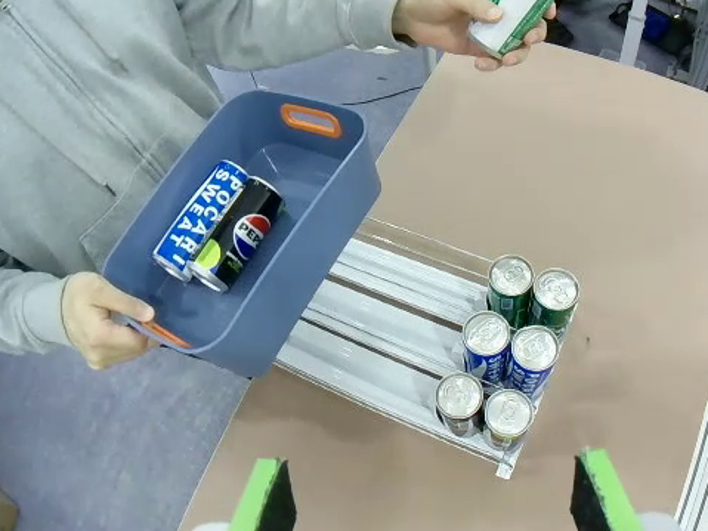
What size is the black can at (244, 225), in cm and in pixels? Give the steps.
Actual size ~ 12.3 cm
Edges: (205, 283), (271, 186)
Size in the image = sqrt((271 - 205)**2 + (283 - 186)**2) = 117 px
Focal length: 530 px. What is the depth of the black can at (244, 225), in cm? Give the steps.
Depth = focal length * actual size / size in the image = 530 * 12.3 / 117 = 55.7 cm
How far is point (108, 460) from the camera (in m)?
1.55
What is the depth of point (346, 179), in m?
0.51
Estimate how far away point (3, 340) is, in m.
0.47
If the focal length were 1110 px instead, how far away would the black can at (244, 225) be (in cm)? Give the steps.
Depth = focal length * actual size / size in the image = 1110 * 12.3 / 117 = 116.7 cm
